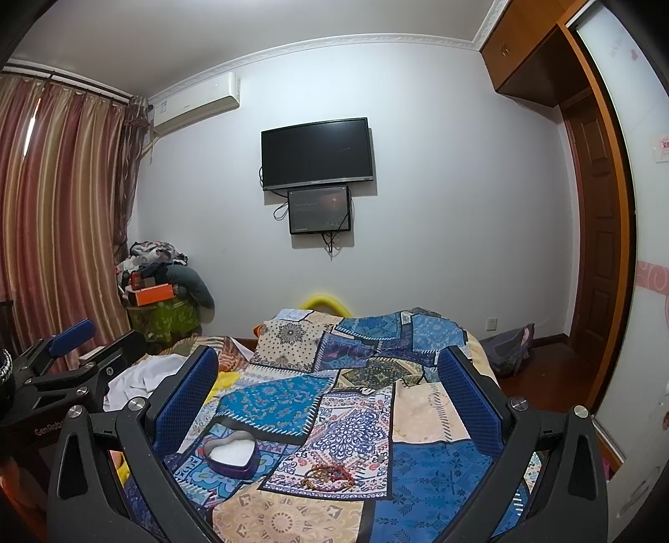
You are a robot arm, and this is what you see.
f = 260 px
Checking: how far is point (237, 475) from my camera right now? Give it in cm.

30.5 cm

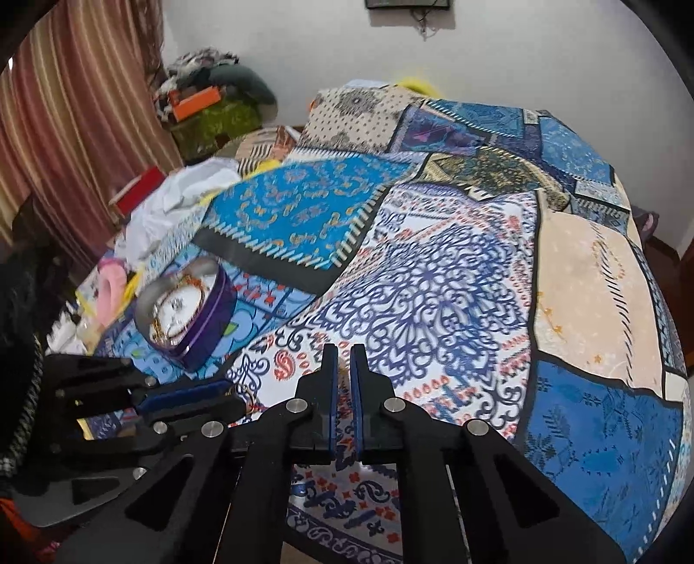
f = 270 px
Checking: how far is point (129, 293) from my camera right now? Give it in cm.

49.5 cm

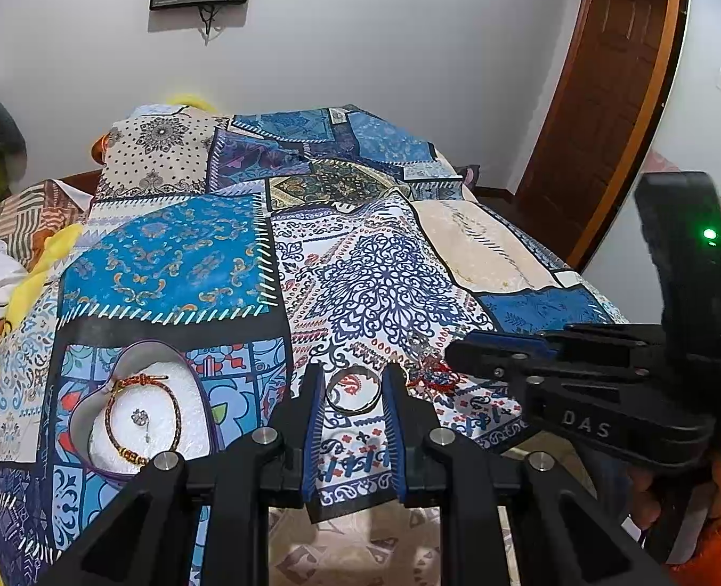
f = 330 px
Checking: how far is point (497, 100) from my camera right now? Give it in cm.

162.0 cm

